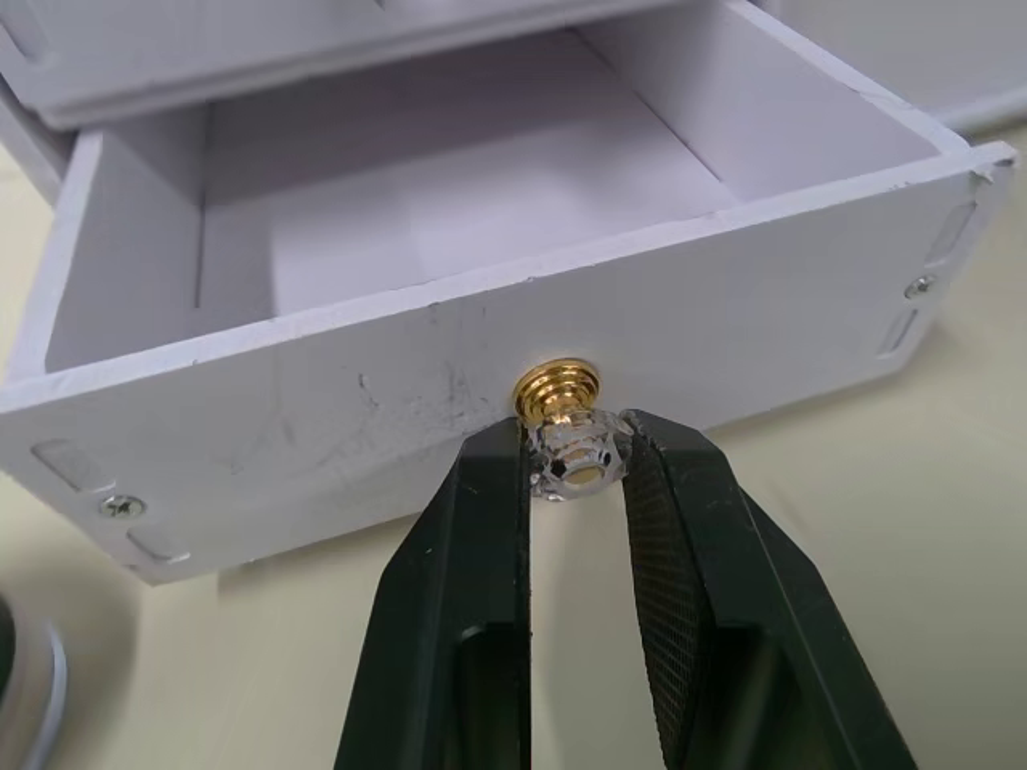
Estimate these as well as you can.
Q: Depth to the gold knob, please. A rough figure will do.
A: The z-distance from the camera to the gold knob is 9 centimetres.
